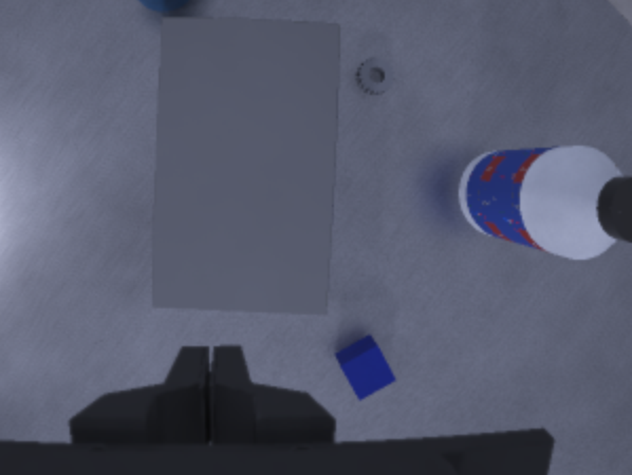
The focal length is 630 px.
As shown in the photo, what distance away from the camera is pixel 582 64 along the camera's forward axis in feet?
1.41

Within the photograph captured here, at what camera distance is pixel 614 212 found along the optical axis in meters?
0.26

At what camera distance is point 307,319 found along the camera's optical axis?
1.397 ft

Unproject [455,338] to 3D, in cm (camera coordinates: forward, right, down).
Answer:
(43.9, 10.1, 7.1)

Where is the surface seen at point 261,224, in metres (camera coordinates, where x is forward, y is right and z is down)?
(0.372, -0.033, -0.008)

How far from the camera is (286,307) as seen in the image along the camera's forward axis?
37.8 cm

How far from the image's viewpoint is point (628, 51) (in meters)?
0.43

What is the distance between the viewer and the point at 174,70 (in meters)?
0.36

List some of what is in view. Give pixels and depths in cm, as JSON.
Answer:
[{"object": "gear", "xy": [368, 83], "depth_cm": 40.2}, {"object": "cube", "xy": [364, 368], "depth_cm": 40.4}, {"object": "bottle", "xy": [559, 199], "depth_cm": 29.6}]

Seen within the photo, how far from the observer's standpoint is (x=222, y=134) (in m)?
0.36

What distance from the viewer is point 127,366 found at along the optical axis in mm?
416
